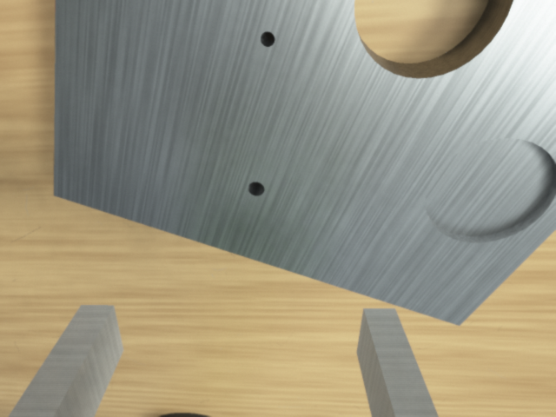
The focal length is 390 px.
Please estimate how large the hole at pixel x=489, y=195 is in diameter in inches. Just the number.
1.9
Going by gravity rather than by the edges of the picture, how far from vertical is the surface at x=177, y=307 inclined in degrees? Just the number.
90
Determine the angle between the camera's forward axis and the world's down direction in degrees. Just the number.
35
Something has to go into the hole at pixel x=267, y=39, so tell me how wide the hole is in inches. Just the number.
0.2
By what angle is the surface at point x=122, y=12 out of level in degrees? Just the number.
0
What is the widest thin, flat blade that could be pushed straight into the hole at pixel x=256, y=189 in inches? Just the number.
0.3
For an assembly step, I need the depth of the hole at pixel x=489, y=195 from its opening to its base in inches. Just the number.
0.2
